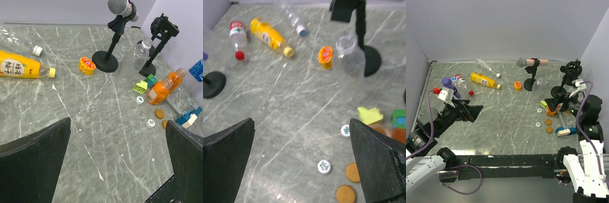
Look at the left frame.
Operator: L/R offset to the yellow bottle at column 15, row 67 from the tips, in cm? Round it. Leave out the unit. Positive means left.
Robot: +29
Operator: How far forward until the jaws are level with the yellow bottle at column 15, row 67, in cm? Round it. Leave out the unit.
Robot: 27
